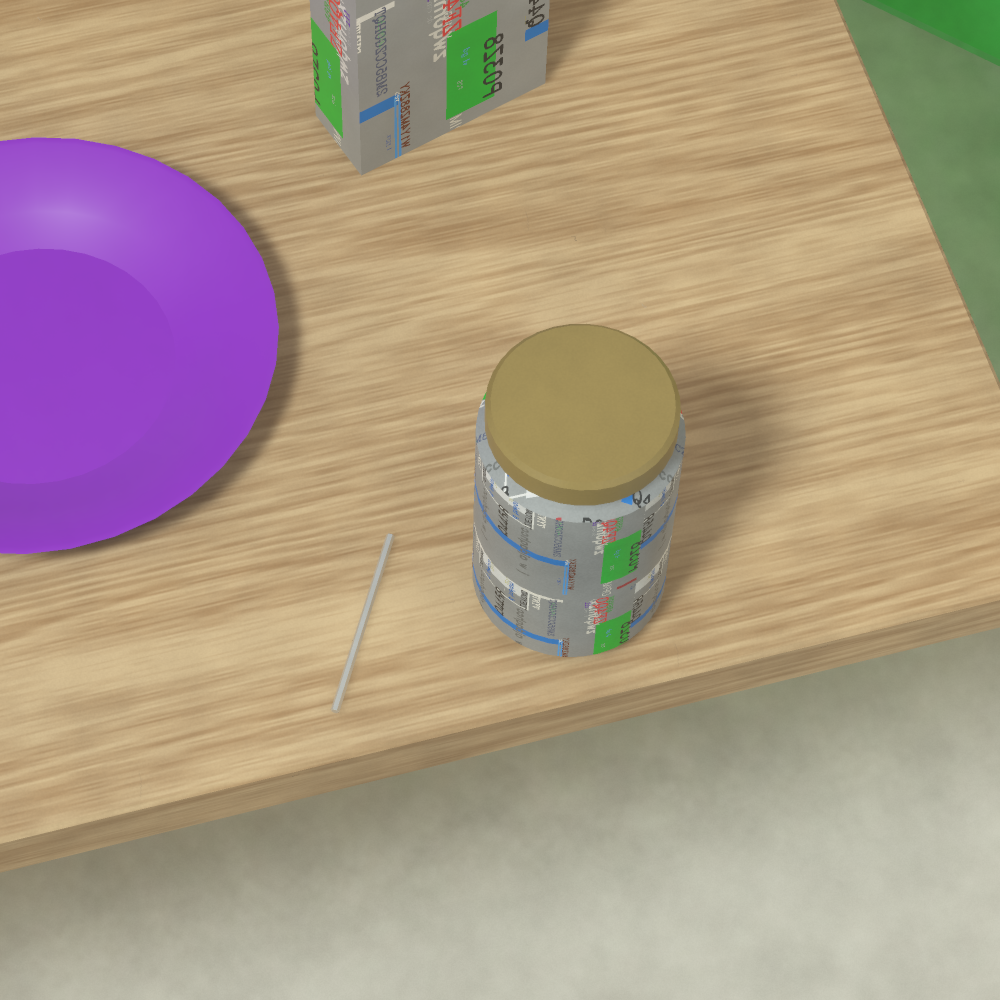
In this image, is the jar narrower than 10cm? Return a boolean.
True
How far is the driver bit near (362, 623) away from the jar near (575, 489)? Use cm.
15.1cm
